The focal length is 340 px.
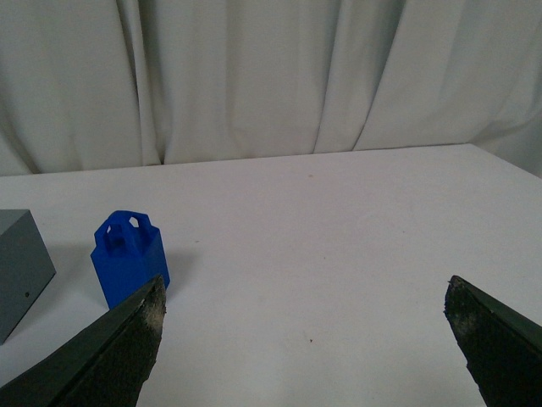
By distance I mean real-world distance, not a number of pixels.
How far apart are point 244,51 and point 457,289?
49.8 cm

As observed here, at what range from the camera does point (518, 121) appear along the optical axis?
0.69m

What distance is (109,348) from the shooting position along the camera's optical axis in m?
0.07

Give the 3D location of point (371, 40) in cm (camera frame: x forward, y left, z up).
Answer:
(53.9, -16.1, 26.9)

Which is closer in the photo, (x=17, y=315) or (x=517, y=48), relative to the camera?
(x=17, y=315)

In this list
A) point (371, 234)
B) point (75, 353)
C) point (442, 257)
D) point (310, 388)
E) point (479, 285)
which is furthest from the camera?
point (371, 234)

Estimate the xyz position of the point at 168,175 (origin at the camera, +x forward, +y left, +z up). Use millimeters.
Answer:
(577, 177, 55)

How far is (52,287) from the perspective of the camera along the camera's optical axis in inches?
13.61

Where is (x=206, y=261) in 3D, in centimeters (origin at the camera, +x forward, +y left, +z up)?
(38.2, 7.4, -6.1)

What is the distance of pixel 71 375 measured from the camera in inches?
2.41

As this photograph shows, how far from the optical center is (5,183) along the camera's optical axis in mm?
548

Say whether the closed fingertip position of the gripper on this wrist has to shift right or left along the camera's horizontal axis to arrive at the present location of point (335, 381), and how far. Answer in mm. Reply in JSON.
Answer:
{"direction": "right", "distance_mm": 42}

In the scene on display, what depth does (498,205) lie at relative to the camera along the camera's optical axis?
49.6 cm

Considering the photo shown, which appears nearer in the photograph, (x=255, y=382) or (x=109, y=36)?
(x=255, y=382)

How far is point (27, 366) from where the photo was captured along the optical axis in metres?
0.27

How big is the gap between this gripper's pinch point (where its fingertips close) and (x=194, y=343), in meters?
0.22

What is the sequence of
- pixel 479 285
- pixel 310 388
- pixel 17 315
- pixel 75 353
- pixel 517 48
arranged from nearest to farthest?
1. pixel 75 353
2. pixel 310 388
3. pixel 17 315
4. pixel 479 285
5. pixel 517 48

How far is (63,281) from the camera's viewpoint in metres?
0.35

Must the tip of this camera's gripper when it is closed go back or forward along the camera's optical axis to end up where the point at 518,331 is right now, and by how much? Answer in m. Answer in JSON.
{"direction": "back", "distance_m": 0.027}

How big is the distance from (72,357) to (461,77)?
0.69 metres

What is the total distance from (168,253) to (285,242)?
140 mm

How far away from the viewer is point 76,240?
16.40 inches

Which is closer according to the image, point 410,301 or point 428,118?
point 410,301

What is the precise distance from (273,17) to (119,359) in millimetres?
520

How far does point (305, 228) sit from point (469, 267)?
0.639ft

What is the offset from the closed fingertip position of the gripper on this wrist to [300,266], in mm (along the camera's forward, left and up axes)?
(276, -24, -43)

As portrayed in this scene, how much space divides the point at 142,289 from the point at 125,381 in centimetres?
2.2
